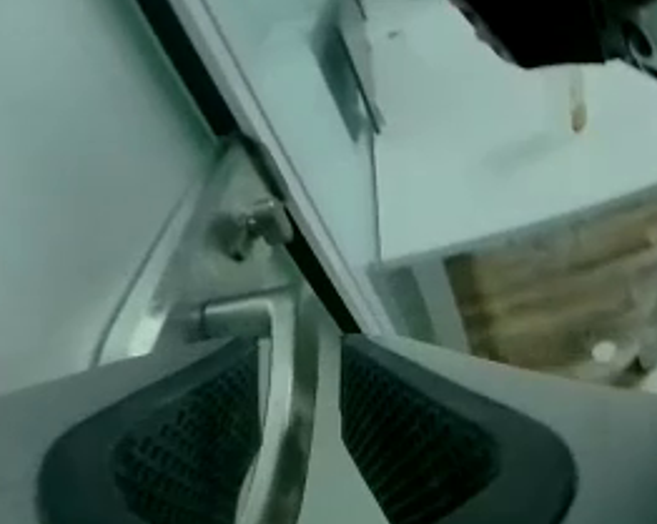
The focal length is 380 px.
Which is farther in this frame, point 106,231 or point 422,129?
point 422,129

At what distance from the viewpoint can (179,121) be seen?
0.213 m

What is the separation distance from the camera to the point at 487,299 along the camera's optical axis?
1.252 meters

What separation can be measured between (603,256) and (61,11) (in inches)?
57.62

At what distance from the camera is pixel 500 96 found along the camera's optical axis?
0.670 metres

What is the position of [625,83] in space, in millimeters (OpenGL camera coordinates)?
(543, 280, -539)

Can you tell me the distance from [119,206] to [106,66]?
76 millimetres

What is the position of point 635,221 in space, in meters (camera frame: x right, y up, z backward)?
(1.078, 0.079, -1.162)

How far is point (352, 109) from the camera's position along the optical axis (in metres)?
0.709

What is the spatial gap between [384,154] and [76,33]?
608mm

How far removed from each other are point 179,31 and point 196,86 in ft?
0.119

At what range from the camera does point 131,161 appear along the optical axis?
0.174 metres

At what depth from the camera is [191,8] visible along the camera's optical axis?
0.168m

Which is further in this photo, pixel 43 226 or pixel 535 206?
pixel 535 206

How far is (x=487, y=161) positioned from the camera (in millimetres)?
571

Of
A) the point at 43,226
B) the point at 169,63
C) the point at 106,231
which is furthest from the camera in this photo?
the point at 169,63

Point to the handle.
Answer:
[279, 429]

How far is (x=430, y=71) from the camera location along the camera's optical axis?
85.6 cm
